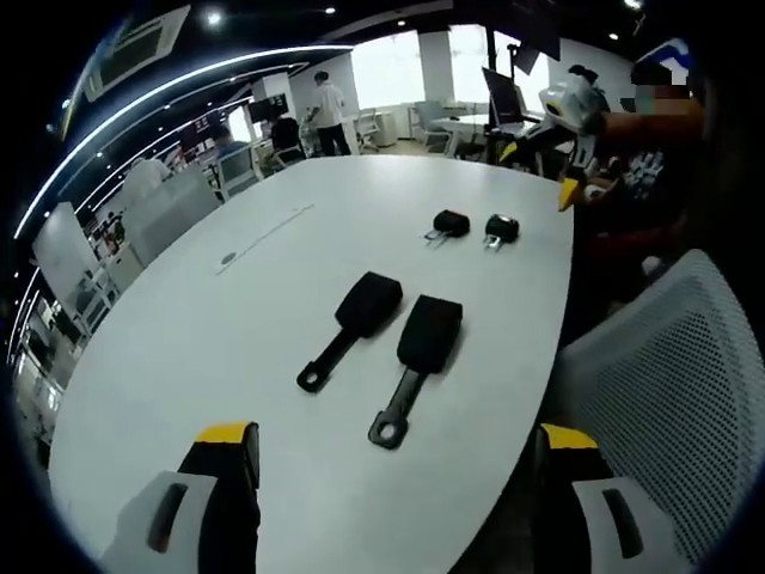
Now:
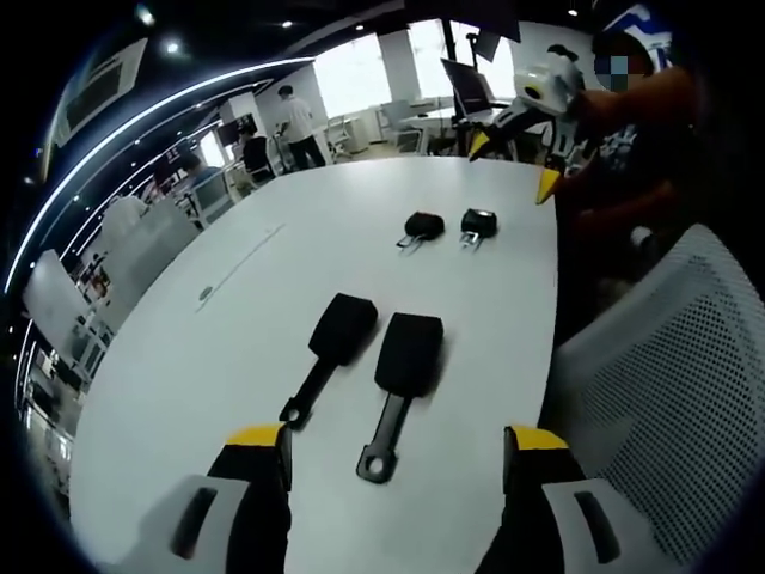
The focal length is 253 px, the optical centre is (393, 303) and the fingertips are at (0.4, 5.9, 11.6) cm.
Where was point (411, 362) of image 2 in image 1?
[431, 341]
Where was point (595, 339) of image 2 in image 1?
[596, 343]
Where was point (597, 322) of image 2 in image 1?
[598, 328]
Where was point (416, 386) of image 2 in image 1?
[434, 363]
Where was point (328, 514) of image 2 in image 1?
[333, 474]
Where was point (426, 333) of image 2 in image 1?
[446, 316]
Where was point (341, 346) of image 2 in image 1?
[365, 319]
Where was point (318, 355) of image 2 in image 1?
[342, 326]
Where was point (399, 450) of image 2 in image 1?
[411, 419]
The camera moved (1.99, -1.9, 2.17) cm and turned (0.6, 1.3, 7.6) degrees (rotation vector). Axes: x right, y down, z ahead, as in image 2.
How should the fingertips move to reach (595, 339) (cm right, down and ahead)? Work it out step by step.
Same point in image 1: (596, 343)
Lens distortion: too large to triangulate
Depth by eye: about 17.0 cm
Right of the camera: about 17.9 cm
Down from the camera: about 3.2 cm
From the fingertips = (right, down, depth) - fingertips = (17.9, 3.2, 17.0) - (0.4, 5.9, 11.6) = (17.5, -2.7, 5.4) cm
Between the fingers? no
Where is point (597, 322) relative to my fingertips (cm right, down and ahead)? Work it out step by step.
Same point in image 1: (598, 328)
Lens distortion: too large to triangulate
Depth by eye: about 17.7 cm
Right of the camera: about 18.7 cm
Down from the camera: about 1.7 cm
From the fingertips = (right, down, depth) - fingertips = (18.7, 1.7, 17.7) - (0.4, 5.9, 11.6) = (18.3, -4.2, 6.1) cm
Between the fingers? no
